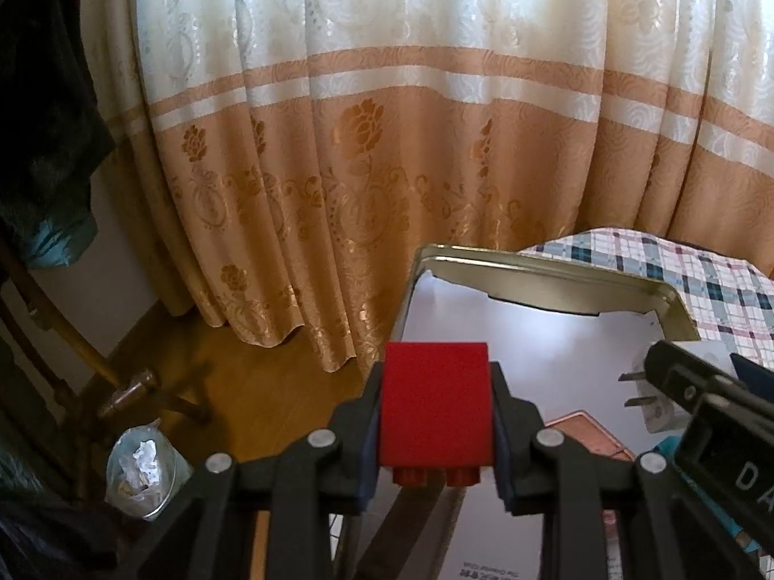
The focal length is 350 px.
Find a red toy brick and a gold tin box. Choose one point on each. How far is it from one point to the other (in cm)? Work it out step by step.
Red toy brick: at (435, 403), depth ≈ 9.3 cm
Gold tin box: at (536, 272), depth ≈ 23.8 cm
Difference across the image ≈ 8.3 cm
Depth difference = 23.8 - 9.3 = 14.5 cm
Straight-line distance = √(difference across the image² + depth difference²) = √(8.3² + 14.5²) = 16.7 cm
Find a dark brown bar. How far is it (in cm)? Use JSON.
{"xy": [409, 539], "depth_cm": 11.1}
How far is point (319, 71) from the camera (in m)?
0.379
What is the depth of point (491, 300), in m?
0.245
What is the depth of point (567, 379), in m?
0.205
